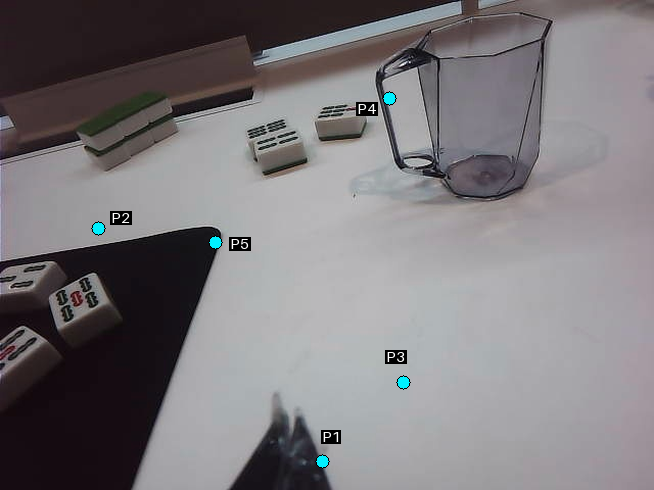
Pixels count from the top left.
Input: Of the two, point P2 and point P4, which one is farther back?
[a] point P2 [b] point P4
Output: b
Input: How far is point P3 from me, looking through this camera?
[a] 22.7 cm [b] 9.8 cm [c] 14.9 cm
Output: a
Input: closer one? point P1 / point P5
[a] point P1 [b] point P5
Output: a
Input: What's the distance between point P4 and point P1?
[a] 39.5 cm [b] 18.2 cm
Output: a
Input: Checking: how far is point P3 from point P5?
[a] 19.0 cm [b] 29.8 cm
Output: a
